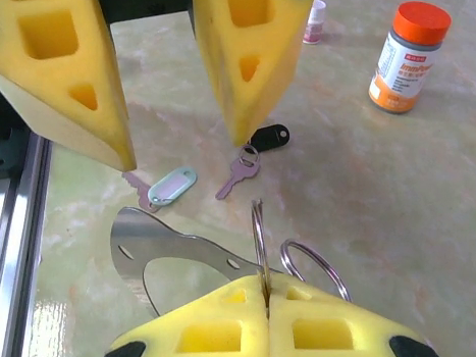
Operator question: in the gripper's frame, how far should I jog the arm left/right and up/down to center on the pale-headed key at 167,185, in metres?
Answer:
0.081m to the left, 0.106m down
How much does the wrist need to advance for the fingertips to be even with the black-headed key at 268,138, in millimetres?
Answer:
280mm
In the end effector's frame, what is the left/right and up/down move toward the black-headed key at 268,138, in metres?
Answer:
0.007m to the right, 0.087m down
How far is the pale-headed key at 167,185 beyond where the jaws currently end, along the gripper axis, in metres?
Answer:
0.225m
